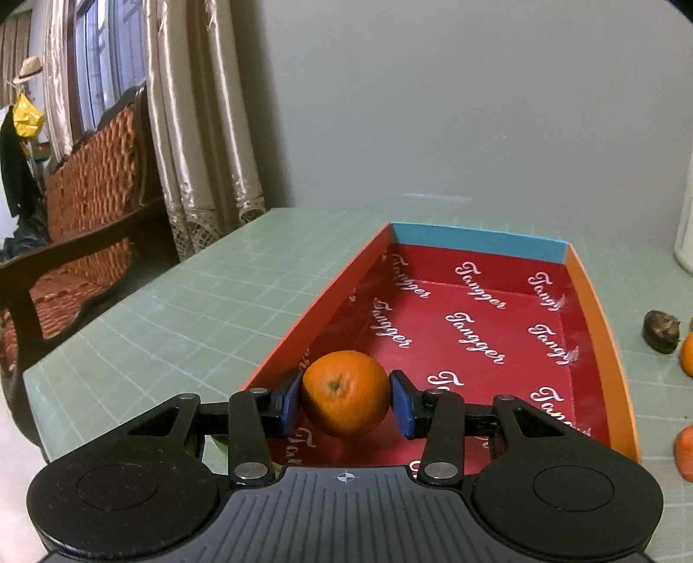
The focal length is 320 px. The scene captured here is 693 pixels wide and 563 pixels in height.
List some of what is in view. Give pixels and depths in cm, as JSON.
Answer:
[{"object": "red-lined cardboard box", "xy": [604, 329], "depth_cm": 12.9}, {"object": "round orange tangerine", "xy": [345, 393], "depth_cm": 11.8}]

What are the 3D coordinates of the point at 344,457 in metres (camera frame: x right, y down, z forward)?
(-0.001, 0.080, 0.149)

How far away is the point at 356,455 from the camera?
15.0cm

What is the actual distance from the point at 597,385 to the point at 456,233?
0.551 ft

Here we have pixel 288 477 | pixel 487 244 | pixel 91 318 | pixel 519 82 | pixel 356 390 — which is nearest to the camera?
pixel 288 477

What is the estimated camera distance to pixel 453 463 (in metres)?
0.063

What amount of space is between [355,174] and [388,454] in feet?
1.617

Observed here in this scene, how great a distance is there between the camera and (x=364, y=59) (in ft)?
1.377

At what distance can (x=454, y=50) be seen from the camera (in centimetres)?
35.1

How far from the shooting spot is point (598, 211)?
35.9 cm

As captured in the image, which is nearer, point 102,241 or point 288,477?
point 288,477

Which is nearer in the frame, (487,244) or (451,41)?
(487,244)

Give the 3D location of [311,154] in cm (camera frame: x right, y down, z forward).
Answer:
(-6.3, -27.0, 56.1)

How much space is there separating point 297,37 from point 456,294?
535mm

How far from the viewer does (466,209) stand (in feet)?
1.553

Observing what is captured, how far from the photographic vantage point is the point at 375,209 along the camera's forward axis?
21.89 inches

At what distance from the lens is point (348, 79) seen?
0.452 m

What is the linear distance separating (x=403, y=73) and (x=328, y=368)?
48.1 cm
